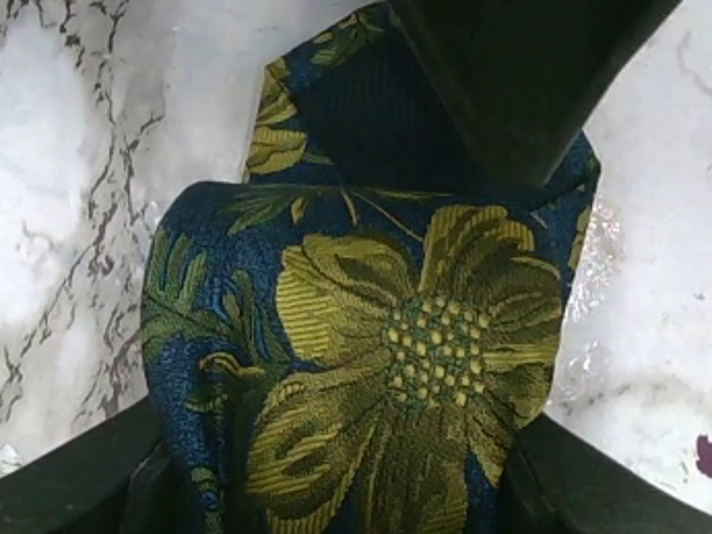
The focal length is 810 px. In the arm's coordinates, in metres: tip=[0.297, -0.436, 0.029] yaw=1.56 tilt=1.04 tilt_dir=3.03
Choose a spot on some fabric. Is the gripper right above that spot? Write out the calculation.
Fabric: at (351, 304)
Spot straight below the gripper: (356, 373)
Error right in the picture ≈ -0.007 m
Error up in the picture ≈ 0.006 m
Picture right, in the arm's axes = (cos(yaw), sin(yaw)) = (cos(1.56), sin(1.56)) = (0.011, 1.000)
Picture up, in the arm's axes = (-sin(yaw), cos(yaw)) = (-1.000, 0.011)
Move = error right × picture right + error up × picture up = -0.007 × (0.011, 1.000) + 0.006 × (-1.000, 0.011) = (-0.006, -0.007) m
Target = tip + move = (0.297, -0.436) + (-0.006, -0.007) = (0.291, -0.443) m
Distance to move = √((-0.006)² + (-0.007)²) = 0.009 m
Lined up (within 0.02 m)? 0.009 < 0.02, so yes
